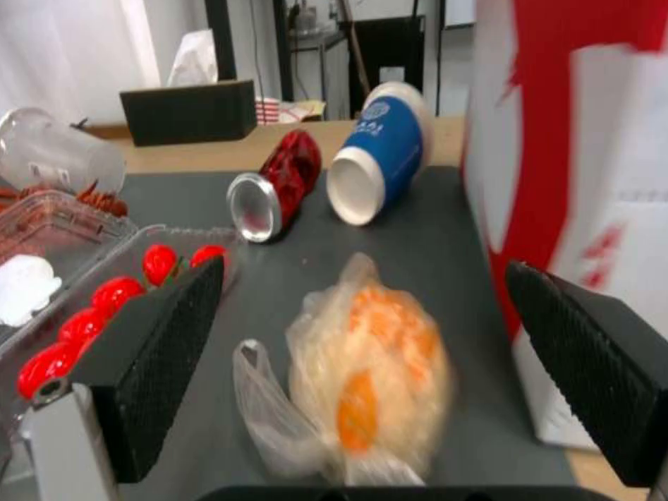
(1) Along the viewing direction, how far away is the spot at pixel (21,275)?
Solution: around 26.2 cm
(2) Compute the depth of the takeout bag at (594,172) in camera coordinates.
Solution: around 12.3 cm
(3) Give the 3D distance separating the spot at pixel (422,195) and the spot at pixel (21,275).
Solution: around 37.2 cm
